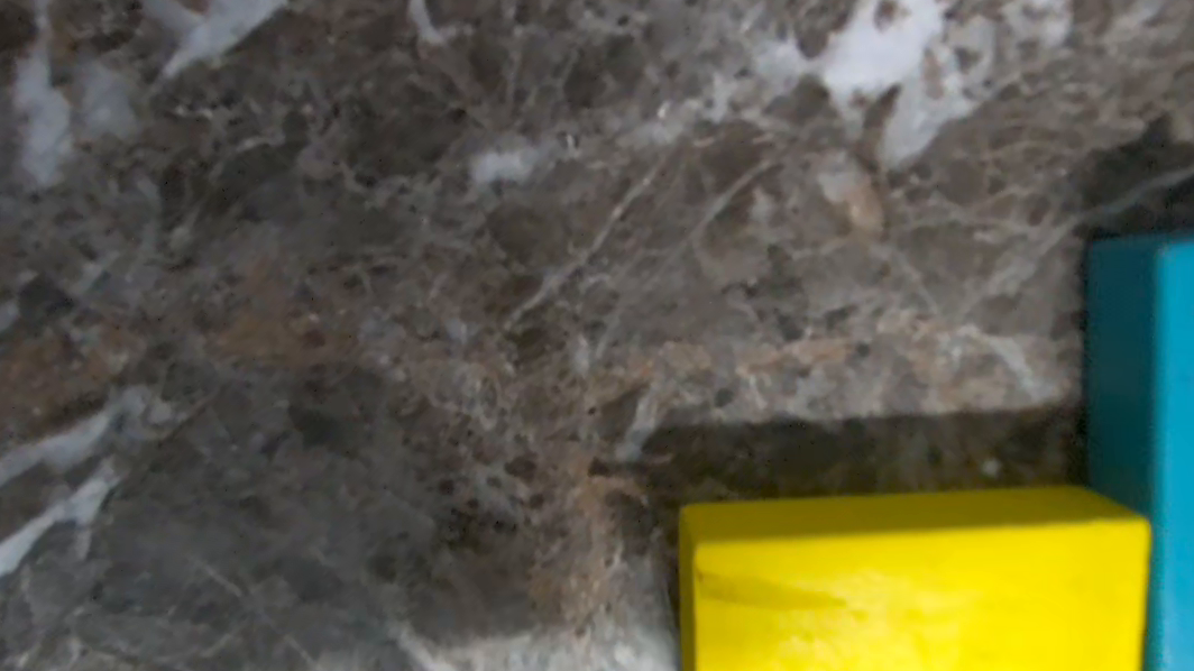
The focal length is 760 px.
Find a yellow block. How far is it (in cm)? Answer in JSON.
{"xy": [931, 621], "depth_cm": 10.0}
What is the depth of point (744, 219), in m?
0.11
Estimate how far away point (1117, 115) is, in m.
0.10
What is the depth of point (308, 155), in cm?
10.5
